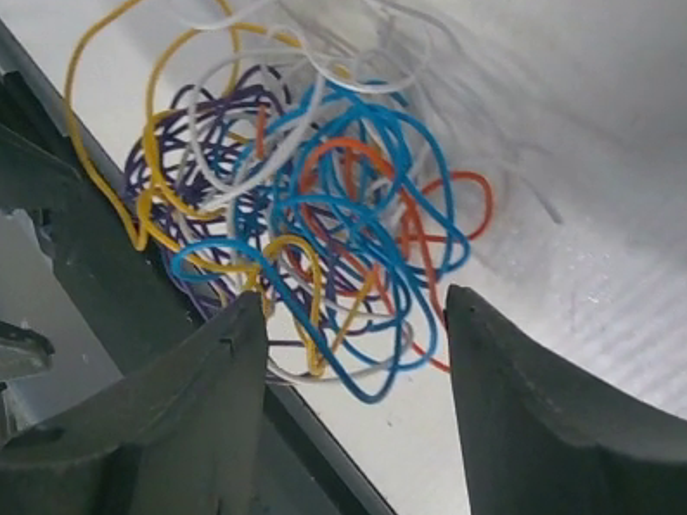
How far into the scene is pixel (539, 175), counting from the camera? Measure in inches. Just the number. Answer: 6.9
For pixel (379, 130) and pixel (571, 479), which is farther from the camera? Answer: pixel (379, 130)
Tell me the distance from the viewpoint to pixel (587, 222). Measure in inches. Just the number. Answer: 6.7
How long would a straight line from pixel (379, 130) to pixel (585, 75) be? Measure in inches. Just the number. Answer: 2.2
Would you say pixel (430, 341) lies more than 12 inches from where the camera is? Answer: No.
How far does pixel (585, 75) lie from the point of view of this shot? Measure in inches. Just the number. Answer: 6.1
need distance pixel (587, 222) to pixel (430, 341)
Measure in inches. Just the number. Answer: 2.9
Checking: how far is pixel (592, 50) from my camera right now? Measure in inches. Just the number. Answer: 5.9
